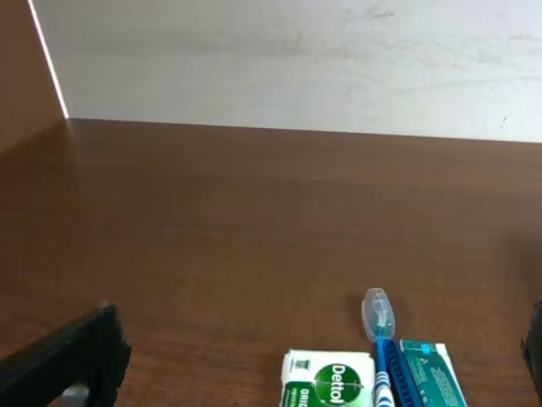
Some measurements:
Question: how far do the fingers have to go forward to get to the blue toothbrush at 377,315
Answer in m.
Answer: 0.150 meters

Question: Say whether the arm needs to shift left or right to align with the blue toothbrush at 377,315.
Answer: Right

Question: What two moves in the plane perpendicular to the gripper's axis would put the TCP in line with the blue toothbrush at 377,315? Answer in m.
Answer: Right by 0.035 meters and down by 0.144 meters

